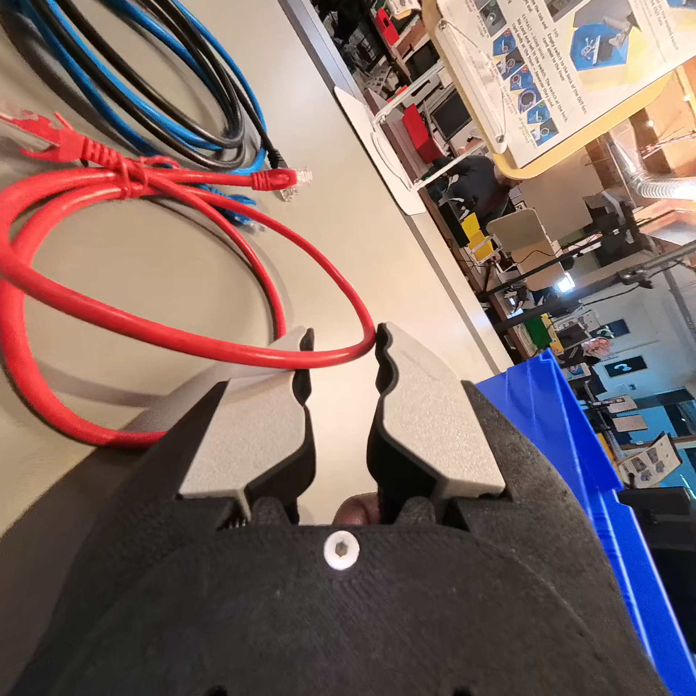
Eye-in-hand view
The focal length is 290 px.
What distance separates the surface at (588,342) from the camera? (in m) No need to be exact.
Approx. 3.43 m.
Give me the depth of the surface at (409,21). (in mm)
Approx. 4640 mm.
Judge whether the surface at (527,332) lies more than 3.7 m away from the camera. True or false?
False.
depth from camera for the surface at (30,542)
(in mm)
Approx. 83 mm.
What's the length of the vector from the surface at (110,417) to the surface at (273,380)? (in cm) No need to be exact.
Approx. 7 cm.
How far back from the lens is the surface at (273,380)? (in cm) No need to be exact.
Approx. 9 cm.
